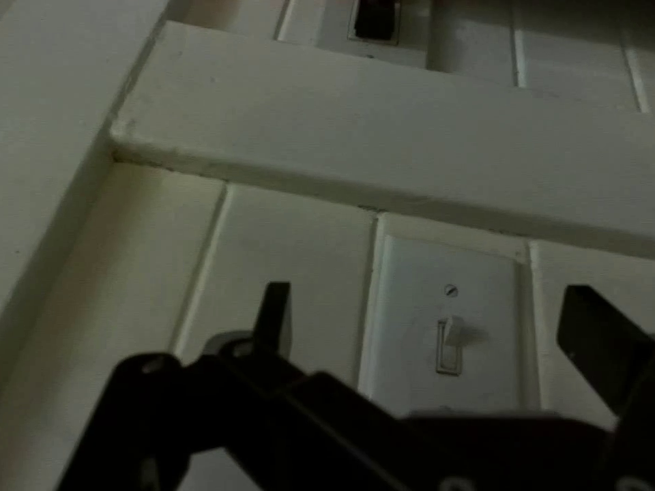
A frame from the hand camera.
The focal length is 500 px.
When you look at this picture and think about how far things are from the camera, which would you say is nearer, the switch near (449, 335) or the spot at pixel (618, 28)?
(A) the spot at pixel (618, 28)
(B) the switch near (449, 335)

B

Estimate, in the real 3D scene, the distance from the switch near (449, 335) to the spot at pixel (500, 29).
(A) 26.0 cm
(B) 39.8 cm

A

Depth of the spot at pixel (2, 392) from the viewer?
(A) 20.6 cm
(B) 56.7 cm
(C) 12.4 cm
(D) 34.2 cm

A

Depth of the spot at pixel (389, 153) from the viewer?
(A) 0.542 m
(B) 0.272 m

B

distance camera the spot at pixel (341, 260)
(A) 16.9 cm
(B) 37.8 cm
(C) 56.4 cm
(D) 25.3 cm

D

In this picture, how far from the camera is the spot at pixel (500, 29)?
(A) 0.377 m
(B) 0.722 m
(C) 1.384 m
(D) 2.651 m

A

